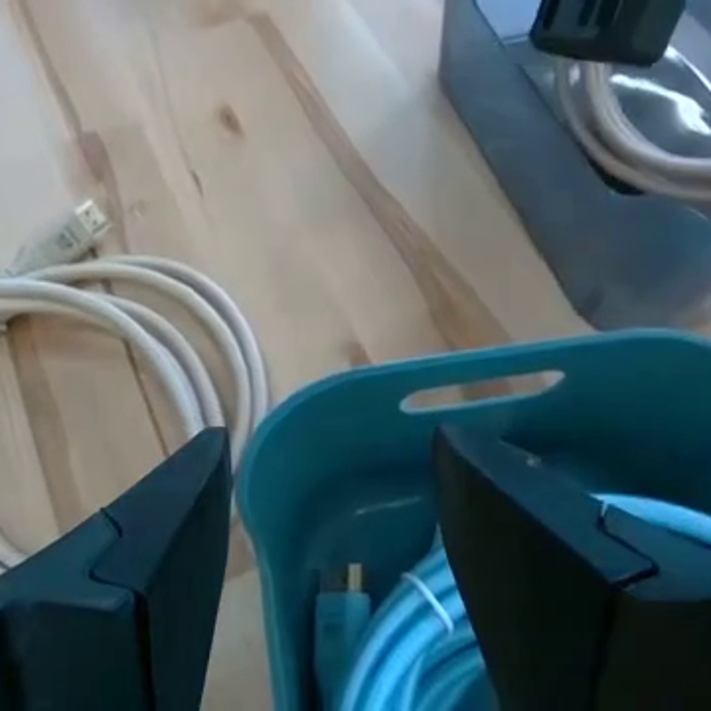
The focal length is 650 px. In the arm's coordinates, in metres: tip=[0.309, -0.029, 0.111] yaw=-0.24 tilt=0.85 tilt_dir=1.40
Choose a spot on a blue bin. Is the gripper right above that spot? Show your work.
Blue bin: pixel (546, 403)
Going straight down, the gripper lands at: (343, 574)
Gap right in the picture: about 0.062 m
Gap up in the picture: about 0.044 m
Picture right, in the arm's axes = (cos(yaw), sin(yaw)) = (cos(-0.24), sin(-0.24)) = (0.971, -0.238)
Picture up, in the arm's axes = (-sin(yaw), cos(yaw)) = (0.238, 0.971)
Move = gap right * picture right + gap up * picture up = 0.062 * (0.971, -0.238) + 0.044 * (0.238, 0.971) = (0.071, 0.028) m
Goal = tip + move = (0.309, -0.029) + (0.071, 0.028) = (0.380, -0.001) m
Length of the move = sqrt(0.071^2 + 0.028^2) = 0.076 m
Lined up (within 0.02 m)? 0.076 >= 0.02, so no
